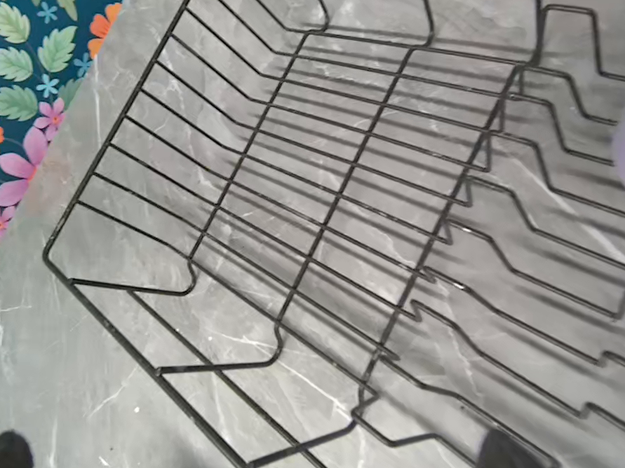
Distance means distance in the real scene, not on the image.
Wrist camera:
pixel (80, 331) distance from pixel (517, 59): 470 mm
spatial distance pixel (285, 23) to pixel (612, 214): 334 mm
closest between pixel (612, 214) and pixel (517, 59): Pixel (612, 214)
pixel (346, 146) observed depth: 404 mm
